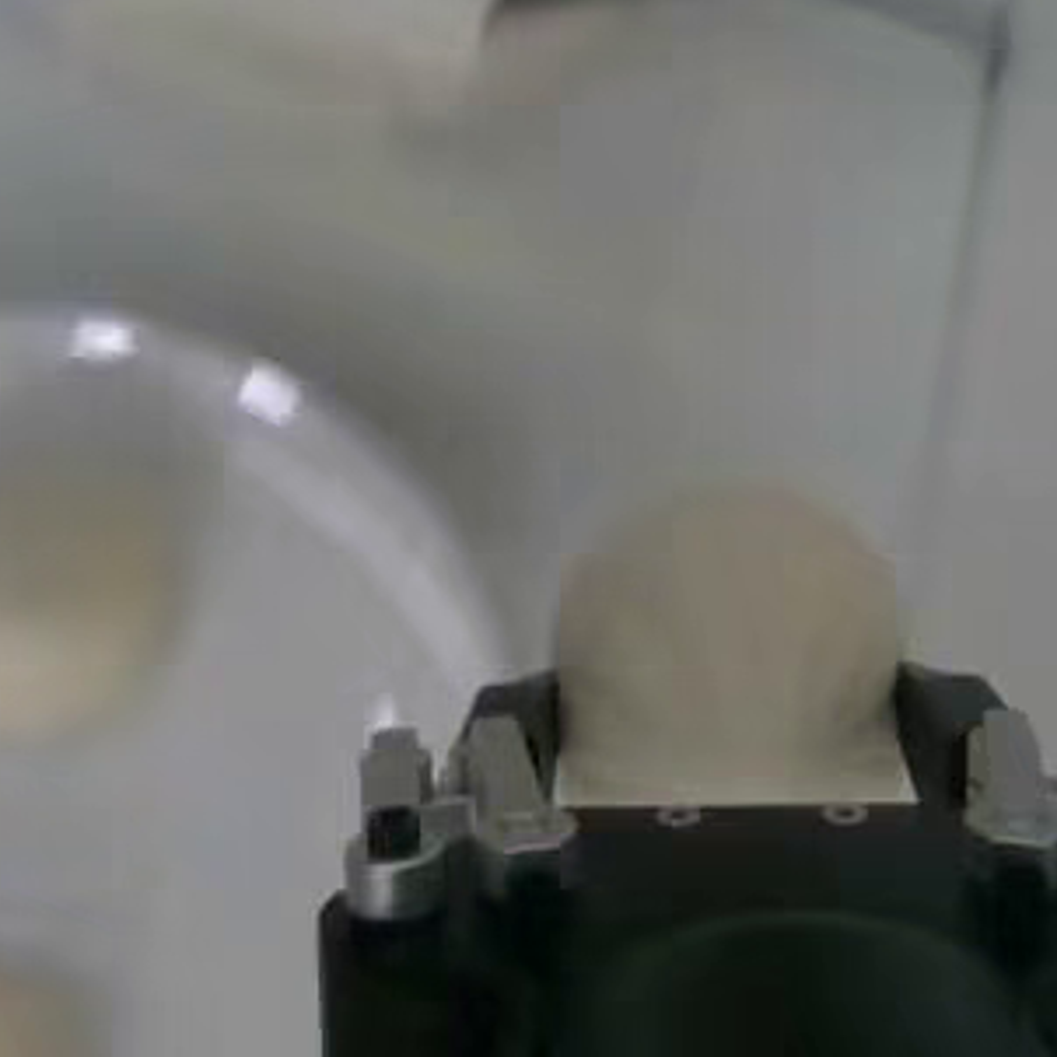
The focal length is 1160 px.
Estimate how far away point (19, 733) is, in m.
0.365
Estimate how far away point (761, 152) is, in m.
0.503
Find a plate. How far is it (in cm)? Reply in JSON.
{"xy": [124, 852], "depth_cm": 37.5}
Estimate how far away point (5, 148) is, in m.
0.377
